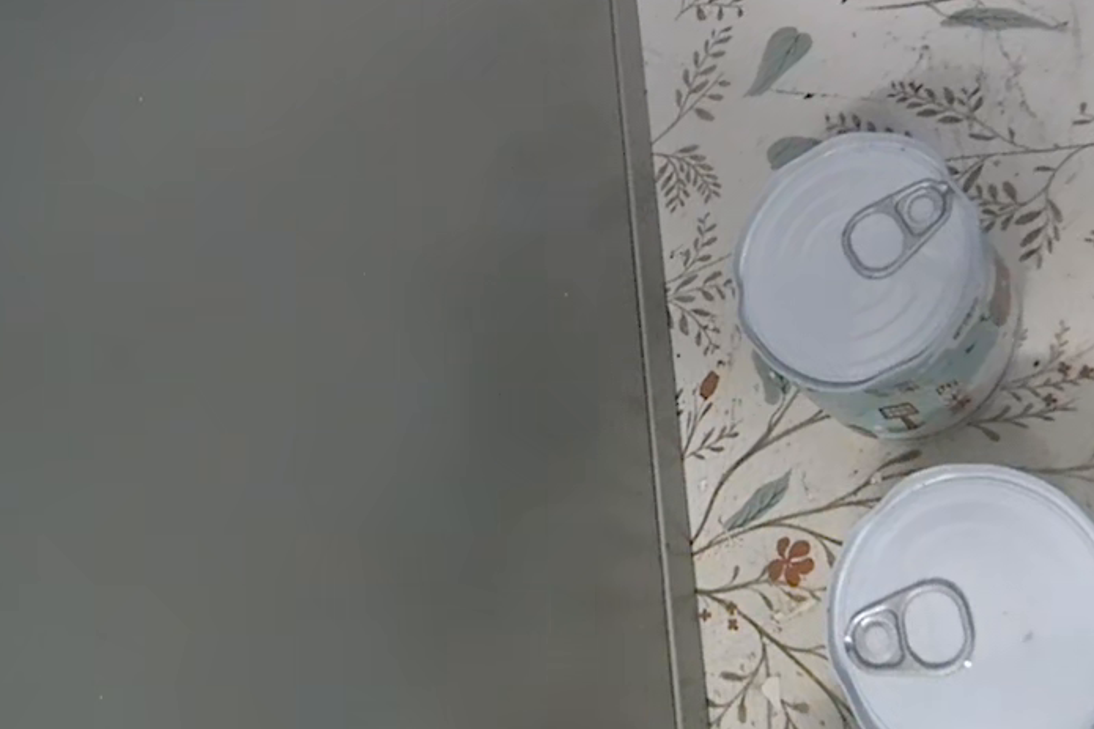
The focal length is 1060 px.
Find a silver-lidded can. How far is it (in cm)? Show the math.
Position in the image: (872, 281)
Endpoints: (783, 167), (965, 413)
Size in pixels = √((965 − 783)² + (413 − 167)²) = 306 px
Actual size ≈ 8.9 cm
Distance from the camera = focal length × actual size / size in pixels = 1060 × 8.9 / 306 = 30.8 cm
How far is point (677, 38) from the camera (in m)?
0.445
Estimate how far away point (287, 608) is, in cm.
20.9
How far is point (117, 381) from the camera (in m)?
0.184
